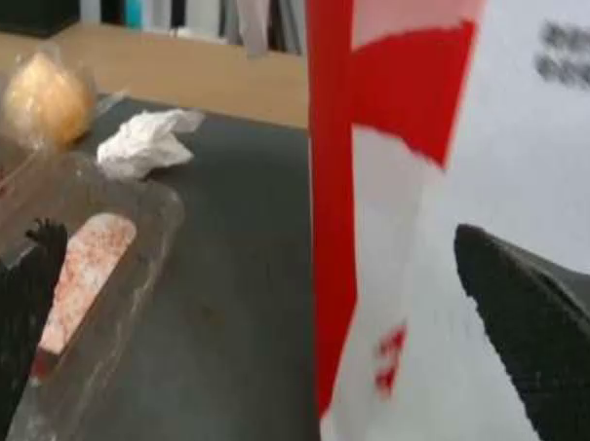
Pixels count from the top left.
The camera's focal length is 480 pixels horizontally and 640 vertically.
> Which is the far one, the big white-and-red takeout bag at [517, 181] or the beige knotted bag at [43, 98]? Answer in a sentence.
It's the beige knotted bag.
> How far does the crumpled tissue at [147, 143] extend at its longest (centimetres)? Roughly is fine. Answer in a sentence.
I make the crumpled tissue at [147, 143] about 10 centimeters.
> I'm wondering whether the crumpled tissue at [147, 143] is less wide than 3 centimeters.
nope
> Camera distance of the crumpled tissue at [147, 143] (centimetres)? Roughly is fine. Tell me briefly.
About 41 centimeters from the camera.
